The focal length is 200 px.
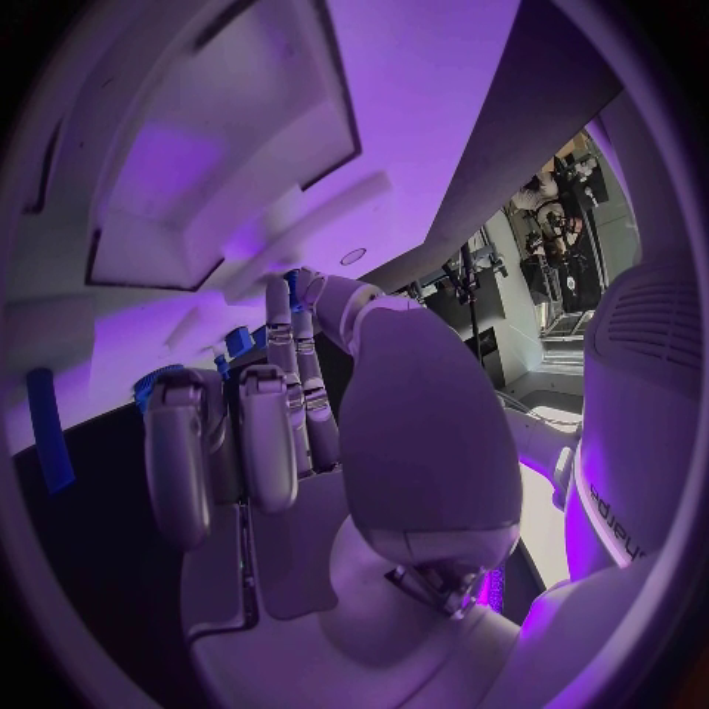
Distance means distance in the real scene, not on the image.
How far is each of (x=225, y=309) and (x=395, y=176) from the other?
0.126 m

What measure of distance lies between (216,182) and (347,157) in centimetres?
3.2

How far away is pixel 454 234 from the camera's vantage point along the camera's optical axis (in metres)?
0.265

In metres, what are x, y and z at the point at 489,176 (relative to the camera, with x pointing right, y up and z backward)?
(0.123, 0.124, -0.122)

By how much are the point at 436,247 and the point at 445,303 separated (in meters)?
1.169

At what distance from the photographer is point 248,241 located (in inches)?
3.13

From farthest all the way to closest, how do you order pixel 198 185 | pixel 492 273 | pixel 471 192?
pixel 492 273 → pixel 471 192 → pixel 198 185

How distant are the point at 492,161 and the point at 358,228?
0.118m

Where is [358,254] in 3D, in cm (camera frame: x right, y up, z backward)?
(0.7, 6.3, -15.1)

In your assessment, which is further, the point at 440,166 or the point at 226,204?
the point at 440,166

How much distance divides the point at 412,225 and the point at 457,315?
4.487 ft

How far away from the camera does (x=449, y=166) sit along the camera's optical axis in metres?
0.089

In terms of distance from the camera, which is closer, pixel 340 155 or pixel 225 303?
pixel 340 155

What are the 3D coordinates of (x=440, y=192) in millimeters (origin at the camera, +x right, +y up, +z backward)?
(66, 93, -117)

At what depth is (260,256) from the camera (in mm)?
94

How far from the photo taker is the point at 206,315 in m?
0.115

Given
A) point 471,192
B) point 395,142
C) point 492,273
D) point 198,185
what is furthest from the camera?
point 492,273

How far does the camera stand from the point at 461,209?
17.7 centimetres

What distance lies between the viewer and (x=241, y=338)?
0.159 m

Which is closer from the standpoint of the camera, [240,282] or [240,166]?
[240,166]

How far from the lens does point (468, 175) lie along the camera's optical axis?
0.113 m

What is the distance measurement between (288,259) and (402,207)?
81mm

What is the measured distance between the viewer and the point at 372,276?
0.966 ft
